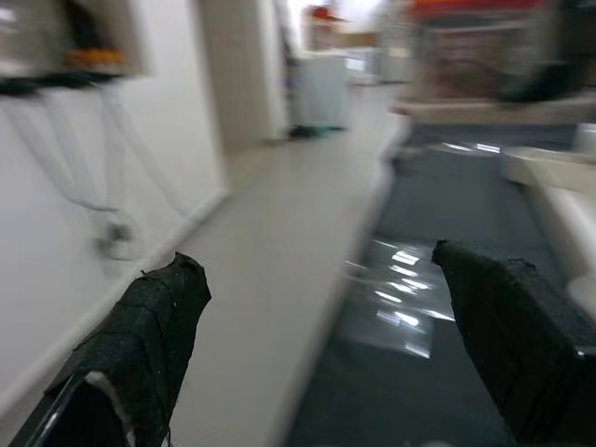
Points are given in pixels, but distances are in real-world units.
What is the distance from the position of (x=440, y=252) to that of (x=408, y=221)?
0.371 m

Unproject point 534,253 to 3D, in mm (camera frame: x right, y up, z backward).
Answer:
(230, -25, -377)

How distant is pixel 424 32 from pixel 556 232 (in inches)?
31.12

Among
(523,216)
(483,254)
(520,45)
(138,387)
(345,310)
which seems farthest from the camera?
(520,45)

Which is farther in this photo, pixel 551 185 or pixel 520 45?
pixel 520 45

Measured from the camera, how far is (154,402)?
0.071 meters

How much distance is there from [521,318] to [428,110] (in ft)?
3.443

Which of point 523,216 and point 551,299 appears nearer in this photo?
point 551,299

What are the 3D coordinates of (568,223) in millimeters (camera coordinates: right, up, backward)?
(280, 5, -398)

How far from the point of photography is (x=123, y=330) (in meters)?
0.068

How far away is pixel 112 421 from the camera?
0.201ft

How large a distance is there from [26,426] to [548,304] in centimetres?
8.6

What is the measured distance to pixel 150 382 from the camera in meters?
0.070

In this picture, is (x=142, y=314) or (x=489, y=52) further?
(x=489, y=52)

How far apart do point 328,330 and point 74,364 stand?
0.920 feet

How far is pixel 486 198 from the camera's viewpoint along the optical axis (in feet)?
1.622

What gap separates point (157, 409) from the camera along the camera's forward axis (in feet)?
0.240

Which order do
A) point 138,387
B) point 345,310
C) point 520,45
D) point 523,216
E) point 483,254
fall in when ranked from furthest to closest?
point 520,45, point 523,216, point 345,310, point 483,254, point 138,387

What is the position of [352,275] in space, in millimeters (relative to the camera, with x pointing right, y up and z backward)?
(49, -47, -379)

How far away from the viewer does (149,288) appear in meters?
0.080

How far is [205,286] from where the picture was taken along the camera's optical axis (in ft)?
0.333

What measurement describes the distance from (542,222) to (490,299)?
1.373ft

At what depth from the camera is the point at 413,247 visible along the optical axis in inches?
16.13
